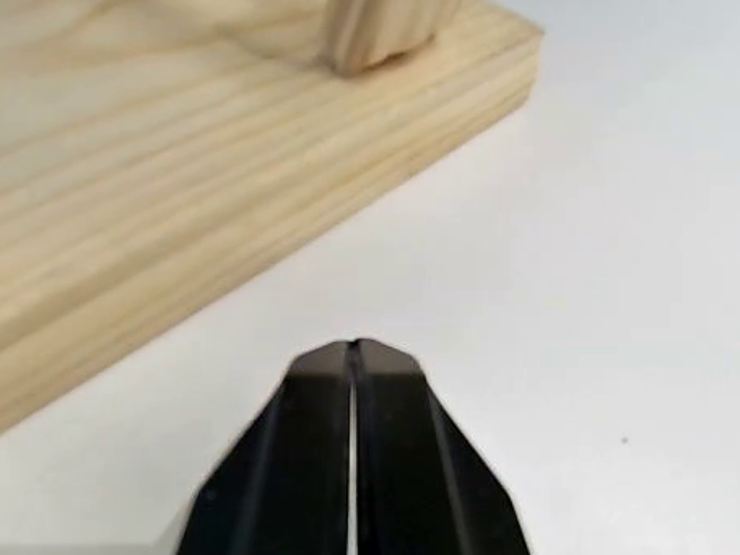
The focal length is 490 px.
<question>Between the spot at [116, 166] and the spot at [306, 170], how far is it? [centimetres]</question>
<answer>5 centimetres</answer>
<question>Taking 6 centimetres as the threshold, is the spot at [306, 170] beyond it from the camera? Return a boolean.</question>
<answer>true</answer>
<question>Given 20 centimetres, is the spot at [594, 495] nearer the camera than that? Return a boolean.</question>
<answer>true</answer>
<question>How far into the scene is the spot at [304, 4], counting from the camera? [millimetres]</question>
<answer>182 millimetres</answer>
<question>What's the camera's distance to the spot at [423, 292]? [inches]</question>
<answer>5 inches</answer>
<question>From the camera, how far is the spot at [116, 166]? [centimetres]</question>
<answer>12 centimetres</answer>
